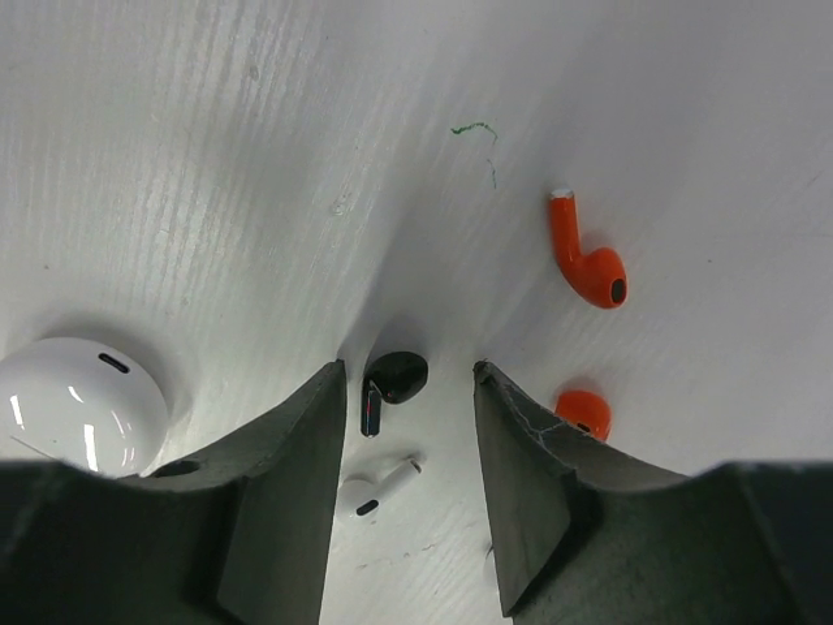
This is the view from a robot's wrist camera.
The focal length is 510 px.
Please report the distance between the fingertips and the black earbud seen at <393, 380>.
8 millimeters
Is the white earbud seen at <378, 488> inside 80 millimeters of the manipulator's finger tips?
[a] No
[b] Yes
b
On which side, left or right, of the fingers is the white round case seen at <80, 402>?
[a] right
[b] left
b
